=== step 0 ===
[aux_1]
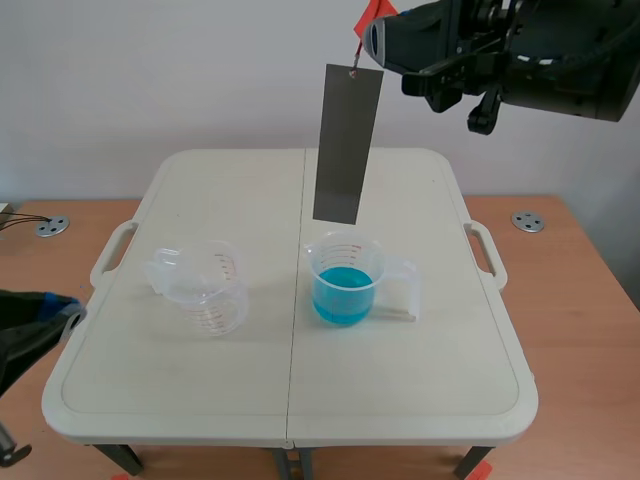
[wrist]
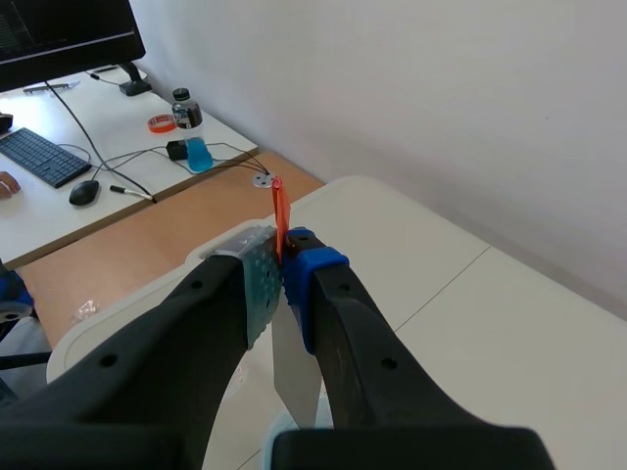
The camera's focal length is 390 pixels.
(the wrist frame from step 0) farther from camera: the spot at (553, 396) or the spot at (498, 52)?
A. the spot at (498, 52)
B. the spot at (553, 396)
A
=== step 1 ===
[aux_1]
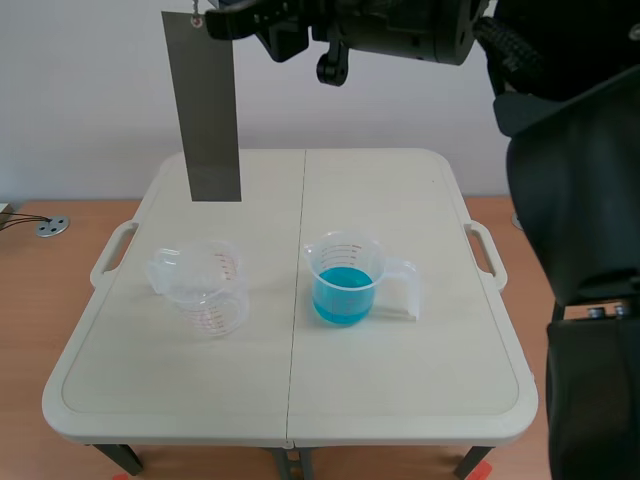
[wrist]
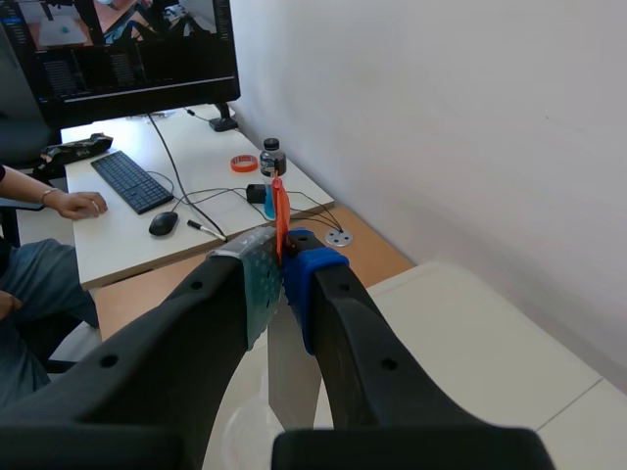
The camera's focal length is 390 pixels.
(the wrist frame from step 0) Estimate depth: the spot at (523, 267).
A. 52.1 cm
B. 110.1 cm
A
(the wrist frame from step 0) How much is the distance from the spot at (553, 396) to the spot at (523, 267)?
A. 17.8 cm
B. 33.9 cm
A
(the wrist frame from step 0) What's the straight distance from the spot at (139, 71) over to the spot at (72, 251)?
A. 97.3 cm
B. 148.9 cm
A
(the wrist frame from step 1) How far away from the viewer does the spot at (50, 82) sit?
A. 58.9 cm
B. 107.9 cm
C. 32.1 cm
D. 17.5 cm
B
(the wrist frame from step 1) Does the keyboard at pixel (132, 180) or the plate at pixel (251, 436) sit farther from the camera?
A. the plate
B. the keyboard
B
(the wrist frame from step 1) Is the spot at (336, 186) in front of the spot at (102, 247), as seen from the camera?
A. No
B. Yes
A
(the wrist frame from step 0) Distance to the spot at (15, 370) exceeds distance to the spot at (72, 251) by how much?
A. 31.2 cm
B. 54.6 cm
B
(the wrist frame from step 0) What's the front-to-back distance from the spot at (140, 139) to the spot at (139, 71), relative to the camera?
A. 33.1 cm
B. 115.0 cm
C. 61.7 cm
A
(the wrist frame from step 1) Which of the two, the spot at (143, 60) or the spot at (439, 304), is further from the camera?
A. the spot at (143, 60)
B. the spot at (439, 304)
A
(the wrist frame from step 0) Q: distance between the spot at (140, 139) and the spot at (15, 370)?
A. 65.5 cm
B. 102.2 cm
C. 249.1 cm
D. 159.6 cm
B
